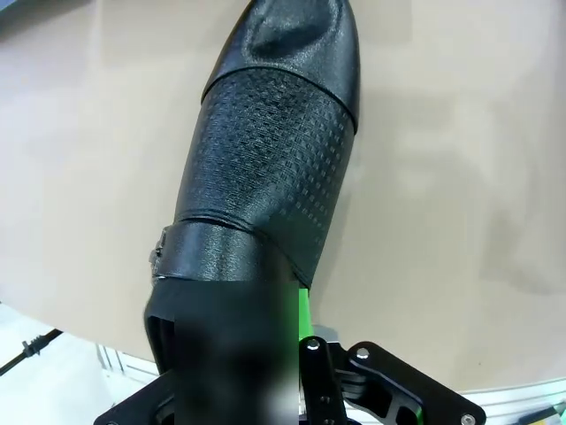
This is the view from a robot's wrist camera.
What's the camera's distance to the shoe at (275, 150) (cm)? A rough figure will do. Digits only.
13

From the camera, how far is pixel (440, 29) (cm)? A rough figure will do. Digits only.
15

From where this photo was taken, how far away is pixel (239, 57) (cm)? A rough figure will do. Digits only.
14

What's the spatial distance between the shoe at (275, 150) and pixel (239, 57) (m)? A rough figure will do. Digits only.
0.05

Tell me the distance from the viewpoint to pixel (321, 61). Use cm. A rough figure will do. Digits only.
13

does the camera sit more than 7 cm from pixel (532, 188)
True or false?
true

